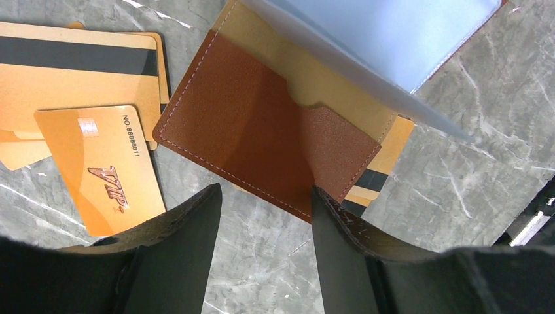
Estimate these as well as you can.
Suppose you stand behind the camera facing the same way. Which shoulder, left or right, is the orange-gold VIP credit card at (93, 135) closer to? left
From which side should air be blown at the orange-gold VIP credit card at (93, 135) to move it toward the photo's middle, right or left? left
